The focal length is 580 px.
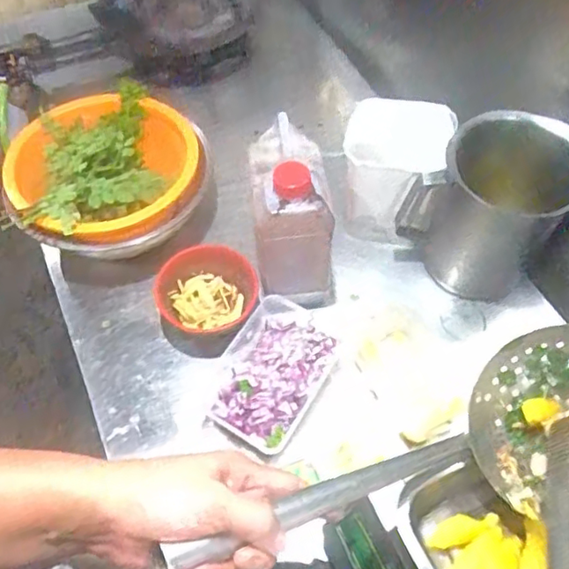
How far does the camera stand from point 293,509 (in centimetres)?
38.1

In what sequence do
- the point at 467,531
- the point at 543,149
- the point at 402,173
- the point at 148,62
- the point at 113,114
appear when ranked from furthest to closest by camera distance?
the point at 148,62 → the point at 113,114 → the point at 402,173 → the point at 543,149 → the point at 467,531

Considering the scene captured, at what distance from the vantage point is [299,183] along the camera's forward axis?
0.599 metres

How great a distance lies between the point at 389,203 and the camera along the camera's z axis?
742mm

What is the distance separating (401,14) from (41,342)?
1.124m

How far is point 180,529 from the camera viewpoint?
0.329 metres

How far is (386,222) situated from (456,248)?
98 mm

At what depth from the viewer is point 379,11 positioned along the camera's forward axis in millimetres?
1126

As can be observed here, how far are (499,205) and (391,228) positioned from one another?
0.149 m

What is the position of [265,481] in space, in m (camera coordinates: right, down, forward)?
(-0.013, 0.131, 0.384)

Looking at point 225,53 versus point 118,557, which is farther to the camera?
point 225,53

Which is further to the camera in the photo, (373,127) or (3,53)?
(3,53)

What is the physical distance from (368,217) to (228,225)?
0.733 ft

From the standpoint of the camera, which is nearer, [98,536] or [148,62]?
[98,536]

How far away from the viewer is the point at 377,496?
1.815 ft

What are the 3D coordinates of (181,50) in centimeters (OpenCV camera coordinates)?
(-17.8, -40.2, 99.8)

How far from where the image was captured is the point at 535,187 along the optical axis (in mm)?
645

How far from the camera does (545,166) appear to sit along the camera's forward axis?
637mm

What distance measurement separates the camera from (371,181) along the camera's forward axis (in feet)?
2.348

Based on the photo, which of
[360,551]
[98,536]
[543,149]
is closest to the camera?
[98,536]

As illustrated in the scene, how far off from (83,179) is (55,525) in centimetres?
56.1

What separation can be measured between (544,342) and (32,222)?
0.603 metres

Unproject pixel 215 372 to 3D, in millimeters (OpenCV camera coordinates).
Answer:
(-86, 108, 717)
